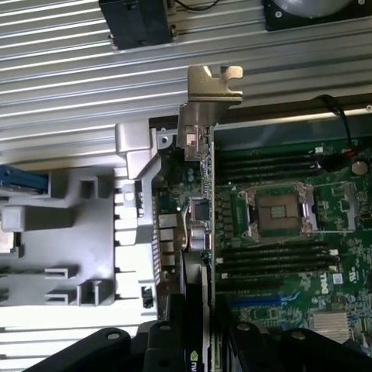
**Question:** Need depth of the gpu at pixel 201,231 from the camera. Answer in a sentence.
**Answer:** From the lens, the gpu at pixel 201,231 is about 153 mm away.

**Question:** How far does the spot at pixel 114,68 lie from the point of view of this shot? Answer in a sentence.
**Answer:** The camera is separated from the spot at pixel 114,68 by 484 mm.

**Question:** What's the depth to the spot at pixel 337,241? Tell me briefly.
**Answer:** The depth of the spot at pixel 337,241 is 411 mm.

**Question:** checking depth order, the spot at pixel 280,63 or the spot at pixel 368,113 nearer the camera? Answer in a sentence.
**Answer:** Comparing the spot at pixel 280,63 and the spot at pixel 368,113, the smaller distance from the camera belongs to the spot at pixel 368,113.

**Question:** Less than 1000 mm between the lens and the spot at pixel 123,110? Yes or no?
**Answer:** Yes.

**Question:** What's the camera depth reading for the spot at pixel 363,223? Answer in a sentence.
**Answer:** The camera sees the spot at pixel 363,223 at a depth of 410 mm.

